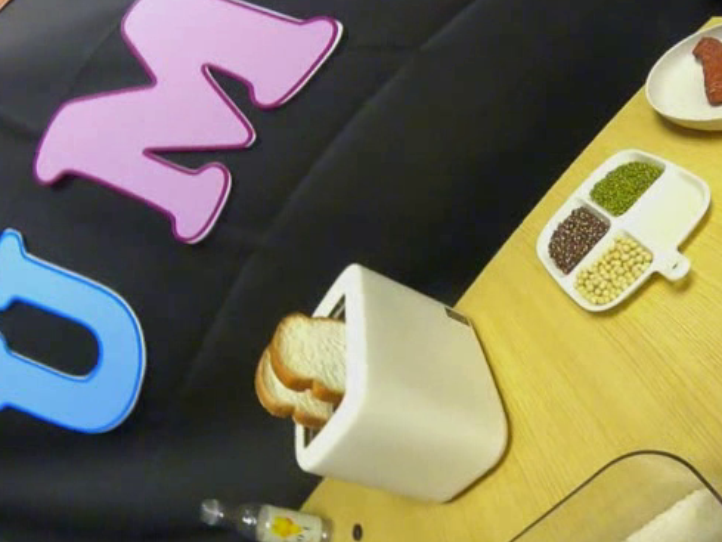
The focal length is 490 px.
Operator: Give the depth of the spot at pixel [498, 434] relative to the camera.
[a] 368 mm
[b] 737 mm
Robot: [a] 368 mm
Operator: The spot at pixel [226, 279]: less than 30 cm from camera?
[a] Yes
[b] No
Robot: [b] No
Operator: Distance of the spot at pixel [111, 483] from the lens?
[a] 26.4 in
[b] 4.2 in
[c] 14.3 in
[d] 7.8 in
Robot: [a] 26.4 in
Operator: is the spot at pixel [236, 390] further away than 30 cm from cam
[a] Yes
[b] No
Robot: [a] Yes
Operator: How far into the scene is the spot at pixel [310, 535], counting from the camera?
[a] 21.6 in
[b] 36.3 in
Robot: [a] 21.6 in
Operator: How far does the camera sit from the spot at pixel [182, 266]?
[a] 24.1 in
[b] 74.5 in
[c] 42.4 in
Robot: [a] 24.1 in
